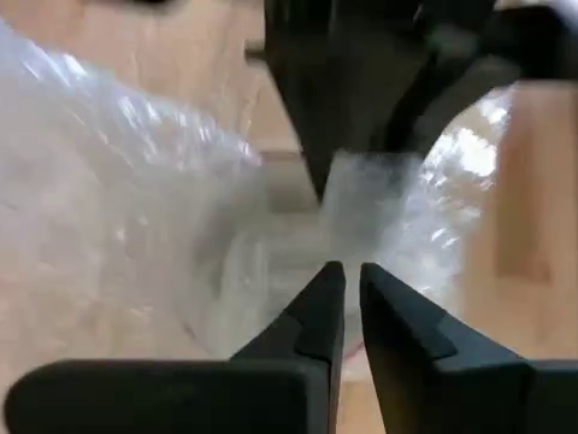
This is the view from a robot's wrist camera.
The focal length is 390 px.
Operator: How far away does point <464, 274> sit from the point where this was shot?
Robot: around 26.2 cm
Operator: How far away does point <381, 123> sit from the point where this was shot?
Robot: around 12.2 cm
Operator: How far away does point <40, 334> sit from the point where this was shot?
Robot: around 23.0 cm
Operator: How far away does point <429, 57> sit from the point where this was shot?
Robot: around 11.3 cm
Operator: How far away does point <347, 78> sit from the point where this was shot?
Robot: around 11.1 cm
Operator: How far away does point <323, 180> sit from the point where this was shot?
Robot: around 14.0 cm
